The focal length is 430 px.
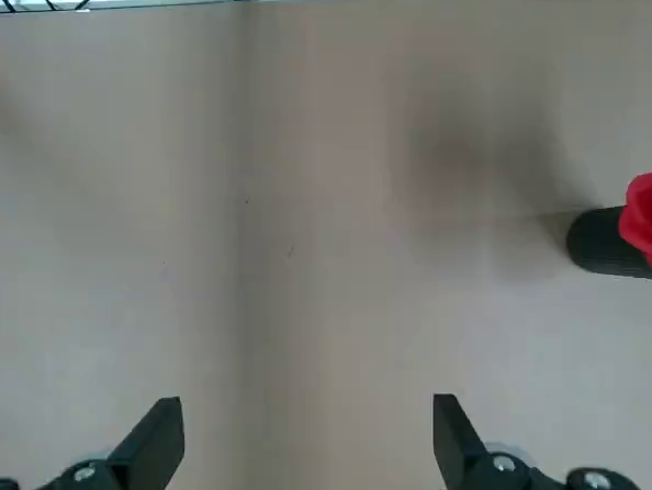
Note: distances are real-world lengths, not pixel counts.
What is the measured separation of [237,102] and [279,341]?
1.196 feet

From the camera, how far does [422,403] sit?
0.637 metres

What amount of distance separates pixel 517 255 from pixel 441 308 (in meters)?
0.139

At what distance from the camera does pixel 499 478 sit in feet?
0.293

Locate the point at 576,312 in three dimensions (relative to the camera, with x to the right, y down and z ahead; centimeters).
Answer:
(38.0, 10.2, 63.1)

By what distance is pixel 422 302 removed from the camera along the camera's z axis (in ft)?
2.090

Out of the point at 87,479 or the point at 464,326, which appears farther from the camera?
the point at 464,326

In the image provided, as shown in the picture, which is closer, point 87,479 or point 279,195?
point 87,479

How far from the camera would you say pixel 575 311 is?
63.1cm

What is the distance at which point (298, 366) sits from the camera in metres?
0.642

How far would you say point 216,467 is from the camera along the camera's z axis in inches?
25.36

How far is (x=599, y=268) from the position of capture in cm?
58.2

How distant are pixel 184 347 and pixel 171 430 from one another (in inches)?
21.51

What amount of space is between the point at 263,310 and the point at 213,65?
37.7 cm

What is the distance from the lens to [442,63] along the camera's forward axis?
0.636 metres

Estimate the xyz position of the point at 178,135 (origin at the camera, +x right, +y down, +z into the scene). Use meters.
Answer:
(-0.222, -0.165, 0.645)

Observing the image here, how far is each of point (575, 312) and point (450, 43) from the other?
0.449 metres

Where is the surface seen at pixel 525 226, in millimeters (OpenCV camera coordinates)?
(301, -27, 633)

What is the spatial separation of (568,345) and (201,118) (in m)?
0.653

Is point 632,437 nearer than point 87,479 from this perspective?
No

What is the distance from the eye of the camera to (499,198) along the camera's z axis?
2.080ft
